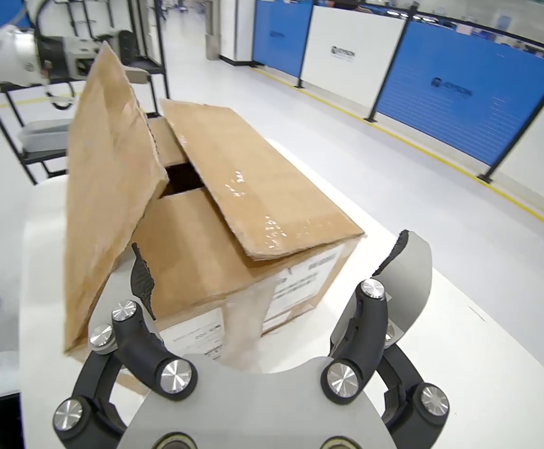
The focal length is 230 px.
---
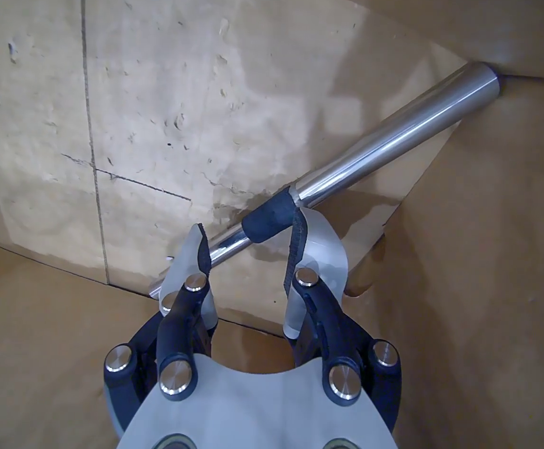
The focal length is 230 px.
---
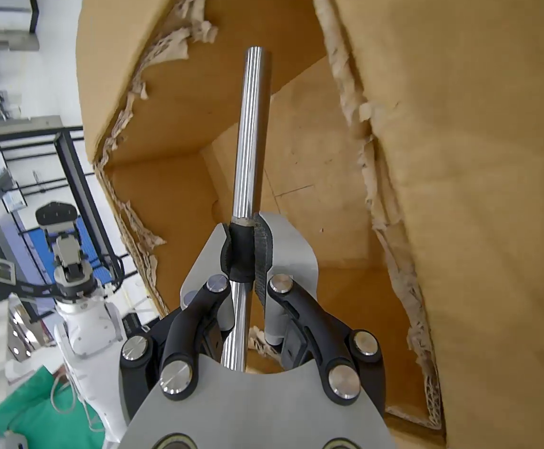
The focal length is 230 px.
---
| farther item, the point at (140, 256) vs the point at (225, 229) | point at (140, 256) |
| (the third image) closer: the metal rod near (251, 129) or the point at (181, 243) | metal rod near (251, 129) |
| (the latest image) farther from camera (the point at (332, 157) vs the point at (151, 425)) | point at (332, 157) |
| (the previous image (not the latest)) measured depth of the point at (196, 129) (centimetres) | 14.8 |
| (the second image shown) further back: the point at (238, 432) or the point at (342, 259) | point at (342, 259) |
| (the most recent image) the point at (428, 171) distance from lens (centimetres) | 6.2 |
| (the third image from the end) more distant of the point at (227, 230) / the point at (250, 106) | point at (250, 106) |
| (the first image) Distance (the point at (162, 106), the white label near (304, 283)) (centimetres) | 30.9 |
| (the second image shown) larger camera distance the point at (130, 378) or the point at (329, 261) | point at (329, 261) |
